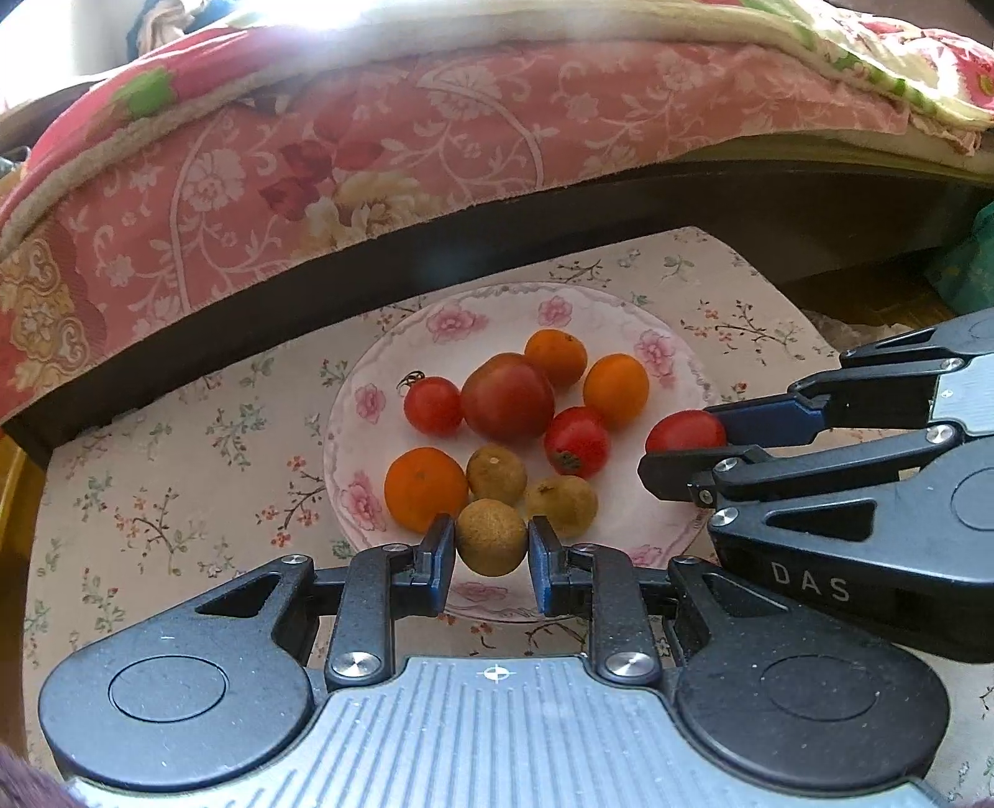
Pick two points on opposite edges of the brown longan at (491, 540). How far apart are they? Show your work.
Actual size ≈ 2.5 cm
Edges: (491, 499), (491, 577)
Apparent size = 577 - 499 = 78 px
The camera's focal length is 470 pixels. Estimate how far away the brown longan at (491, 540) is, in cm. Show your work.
Depth = focal length * actual size / apparent size = 470 * 2.5 / 78 = 15.1 cm
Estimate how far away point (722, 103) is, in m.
0.272
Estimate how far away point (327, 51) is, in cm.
19.5
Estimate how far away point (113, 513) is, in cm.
22.3
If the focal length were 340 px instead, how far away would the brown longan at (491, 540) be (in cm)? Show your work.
Depth = focal length * actual size / apparent size = 340 * 2.5 / 78 = 10.9 cm
